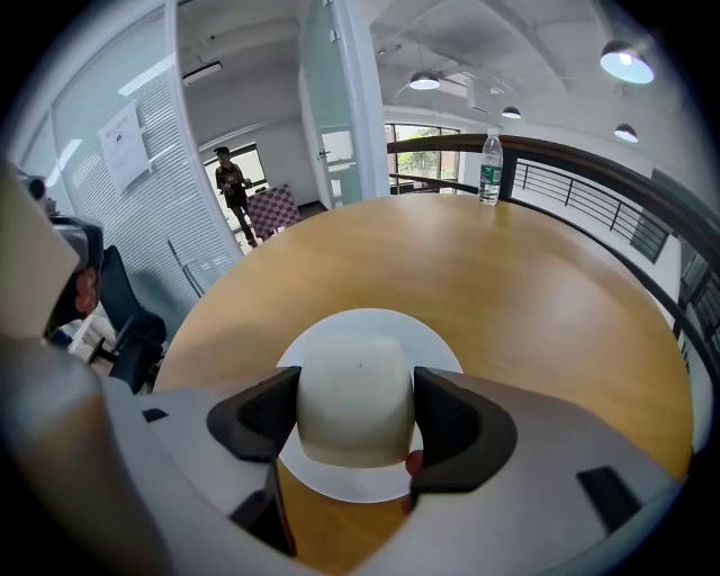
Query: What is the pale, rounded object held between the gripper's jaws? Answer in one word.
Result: Cup
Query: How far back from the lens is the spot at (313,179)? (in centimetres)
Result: 341.0
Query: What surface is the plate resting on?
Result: A round wooden table
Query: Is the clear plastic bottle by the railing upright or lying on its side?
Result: Standing upright
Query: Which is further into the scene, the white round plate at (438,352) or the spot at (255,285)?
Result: spot at (255,285)
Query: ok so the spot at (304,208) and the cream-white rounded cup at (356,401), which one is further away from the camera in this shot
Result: spot at (304,208)
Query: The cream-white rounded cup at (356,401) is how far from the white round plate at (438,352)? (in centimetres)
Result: 9.0
